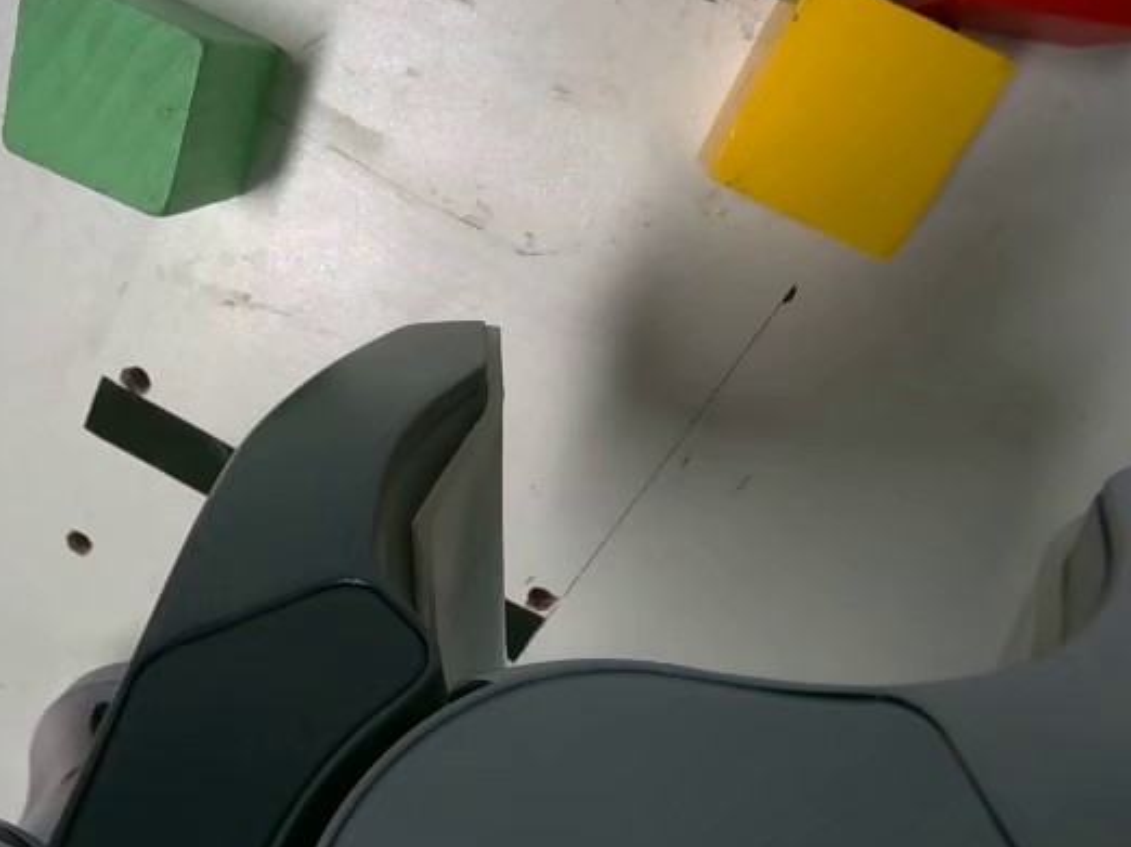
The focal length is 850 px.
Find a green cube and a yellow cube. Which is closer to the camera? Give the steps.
Green cube: at (137, 89), depth ~ 17.6 cm
Yellow cube: at (856, 111), depth ~ 15.6 cm
Comparison: 15.6 < 17.6
Answer: yellow cube
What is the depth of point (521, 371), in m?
0.227
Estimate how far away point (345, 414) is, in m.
0.096
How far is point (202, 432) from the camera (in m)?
0.252
